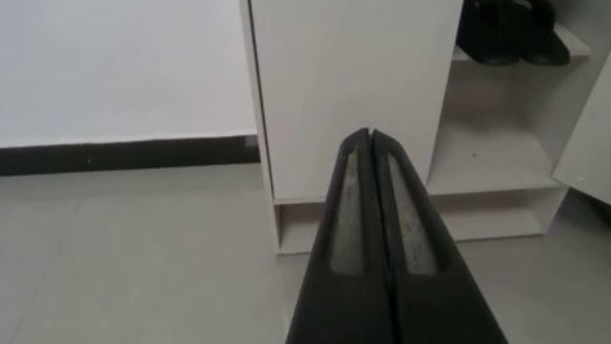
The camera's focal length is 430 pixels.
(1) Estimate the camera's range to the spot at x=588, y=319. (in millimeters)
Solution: approximately 611 mm
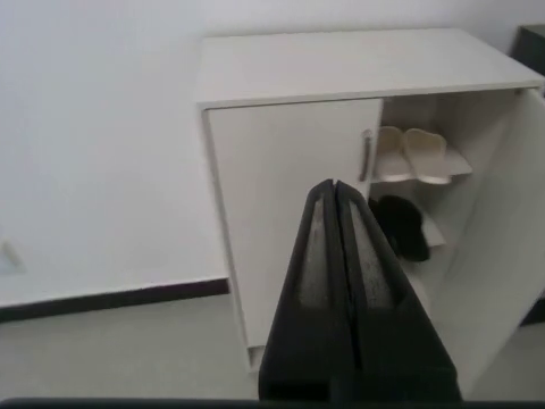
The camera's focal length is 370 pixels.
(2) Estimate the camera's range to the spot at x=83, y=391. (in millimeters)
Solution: approximately 889 mm
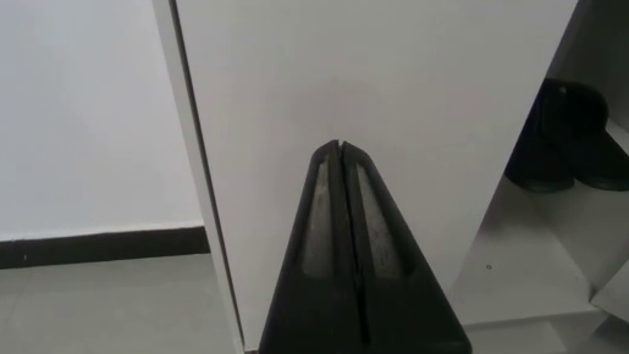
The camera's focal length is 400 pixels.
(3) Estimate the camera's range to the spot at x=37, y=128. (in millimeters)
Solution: approximately 498 mm
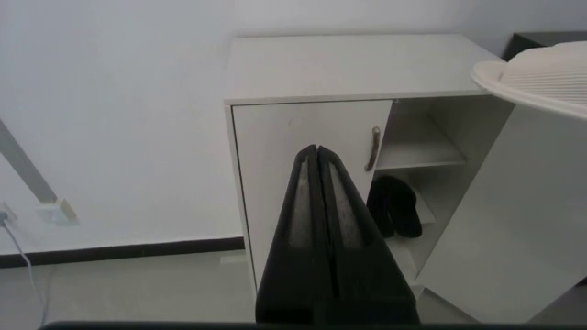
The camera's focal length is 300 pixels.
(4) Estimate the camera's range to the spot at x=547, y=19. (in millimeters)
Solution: approximately 625 mm
